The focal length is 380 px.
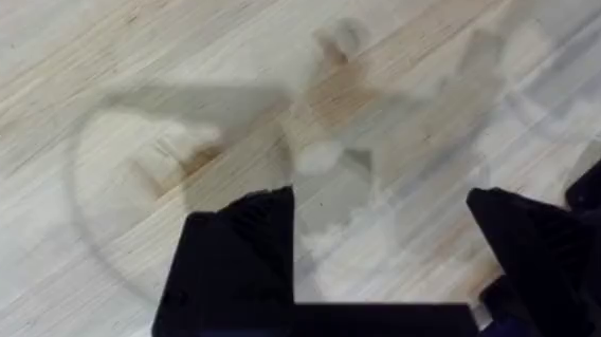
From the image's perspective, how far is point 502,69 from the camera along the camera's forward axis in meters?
0.455

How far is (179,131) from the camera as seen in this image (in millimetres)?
368

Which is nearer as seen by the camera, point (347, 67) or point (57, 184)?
point (57, 184)

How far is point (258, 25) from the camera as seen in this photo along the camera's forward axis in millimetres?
381

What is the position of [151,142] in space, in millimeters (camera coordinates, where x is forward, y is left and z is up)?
(362, 141, 25)

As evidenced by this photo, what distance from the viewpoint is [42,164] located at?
1.116 ft

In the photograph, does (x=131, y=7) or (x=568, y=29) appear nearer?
(x=131, y=7)

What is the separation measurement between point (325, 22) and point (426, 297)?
1.079 ft

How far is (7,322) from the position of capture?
13.42 inches

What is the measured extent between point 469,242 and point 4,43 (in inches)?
20.13

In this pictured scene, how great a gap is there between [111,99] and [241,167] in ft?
0.442

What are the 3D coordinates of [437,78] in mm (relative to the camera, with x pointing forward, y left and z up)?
(435, -153, 101)

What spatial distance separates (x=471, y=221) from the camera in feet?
1.498

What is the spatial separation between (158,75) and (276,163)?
14.1cm

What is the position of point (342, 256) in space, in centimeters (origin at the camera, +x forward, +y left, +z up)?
(41.9, -4.5, -9.5)

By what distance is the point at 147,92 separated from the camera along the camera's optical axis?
0.359 metres

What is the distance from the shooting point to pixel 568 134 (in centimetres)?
48.6

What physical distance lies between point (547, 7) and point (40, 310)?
0.633 metres

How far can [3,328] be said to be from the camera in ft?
1.117

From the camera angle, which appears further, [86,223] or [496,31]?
[496,31]

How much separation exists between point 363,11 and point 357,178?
0.580 feet
